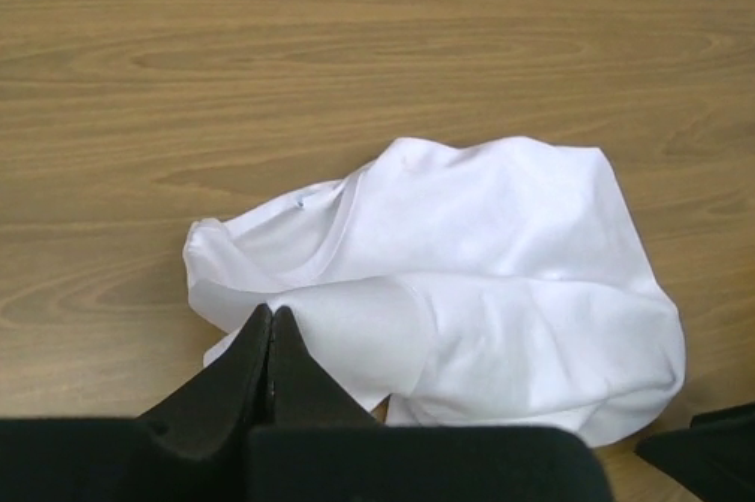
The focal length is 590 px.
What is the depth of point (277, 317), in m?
0.135
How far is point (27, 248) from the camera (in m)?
0.369
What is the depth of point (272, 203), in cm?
39.0
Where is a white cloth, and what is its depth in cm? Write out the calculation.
Pixel: (474, 283)
Opposite edges: (184, 252), (673, 303)
Size in the image = √((673 - 184)² + (303 - 252)²) = 492 px
Actual size ≈ 32.0 cm
Depth = focal length · actual size / size in the image = 590 · 32.0 / 492 = 38.4 cm
